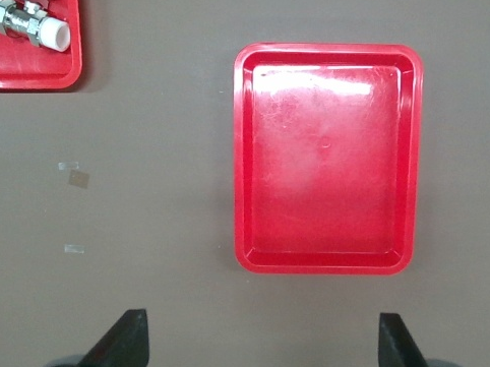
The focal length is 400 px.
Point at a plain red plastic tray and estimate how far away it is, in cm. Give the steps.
Location: (404, 156)
Opposite edges: (325, 274), (329, 45)
Span in the image = sqrt((329 - 325)^2 + (274 - 45)^2) = 229 px
Actual span: about 32.8 cm
Distance = focal length * actual span / span in the image = 400 * 32.8 / 229 = 57.3 cm
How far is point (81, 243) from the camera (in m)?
0.614
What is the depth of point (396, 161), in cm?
59.3
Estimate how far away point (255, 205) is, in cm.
60.3
